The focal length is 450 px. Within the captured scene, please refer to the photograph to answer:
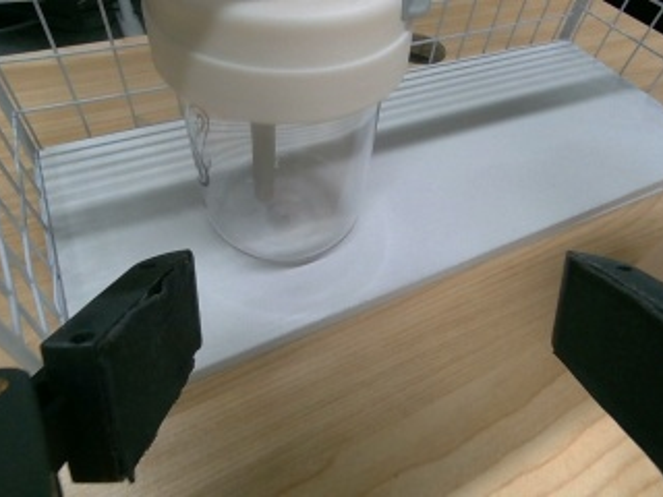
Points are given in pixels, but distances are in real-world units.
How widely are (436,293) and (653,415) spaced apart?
15.5 centimetres

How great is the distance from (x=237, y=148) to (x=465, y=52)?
0.965 ft

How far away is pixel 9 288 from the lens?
0.13 metres

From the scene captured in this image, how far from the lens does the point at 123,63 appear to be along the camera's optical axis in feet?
1.02

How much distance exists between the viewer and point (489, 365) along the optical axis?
0.20m

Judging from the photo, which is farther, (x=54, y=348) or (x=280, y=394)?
(x=280, y=394)

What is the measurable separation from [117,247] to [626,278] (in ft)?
0.63

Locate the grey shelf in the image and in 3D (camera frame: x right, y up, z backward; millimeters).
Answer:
[537, 156], at (123, 55, -268)

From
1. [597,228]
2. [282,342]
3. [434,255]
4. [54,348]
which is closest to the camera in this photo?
[54,348]

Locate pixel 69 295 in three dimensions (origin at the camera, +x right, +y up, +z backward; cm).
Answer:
(-10.8, -1.9, -18.5)

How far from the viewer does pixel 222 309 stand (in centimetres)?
18.7

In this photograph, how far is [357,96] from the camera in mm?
128

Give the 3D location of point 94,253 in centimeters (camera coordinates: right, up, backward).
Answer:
(-10.5, -0.2, -19.8)

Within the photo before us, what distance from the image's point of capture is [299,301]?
0.19m

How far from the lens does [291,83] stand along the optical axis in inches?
4.60

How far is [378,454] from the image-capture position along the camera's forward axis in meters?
0.17

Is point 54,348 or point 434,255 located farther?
point 434,255

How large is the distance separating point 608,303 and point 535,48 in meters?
0.34
